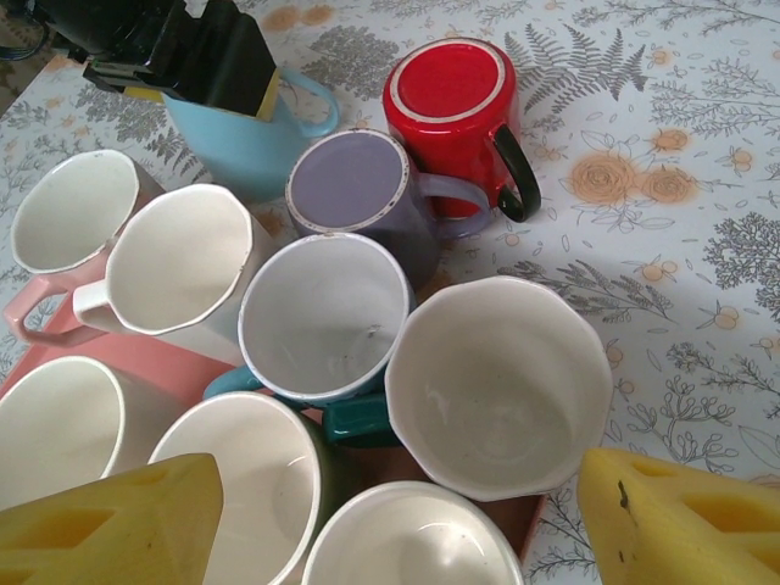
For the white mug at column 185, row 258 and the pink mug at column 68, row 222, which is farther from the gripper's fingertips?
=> pink mug
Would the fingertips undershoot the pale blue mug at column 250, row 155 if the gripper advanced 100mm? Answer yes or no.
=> yes
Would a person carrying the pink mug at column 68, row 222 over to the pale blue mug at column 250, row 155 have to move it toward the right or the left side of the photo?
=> right
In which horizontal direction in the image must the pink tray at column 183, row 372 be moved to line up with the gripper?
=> right
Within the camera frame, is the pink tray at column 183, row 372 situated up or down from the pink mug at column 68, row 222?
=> down
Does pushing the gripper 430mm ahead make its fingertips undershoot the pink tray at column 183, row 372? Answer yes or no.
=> no
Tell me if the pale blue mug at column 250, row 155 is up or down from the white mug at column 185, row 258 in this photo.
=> up
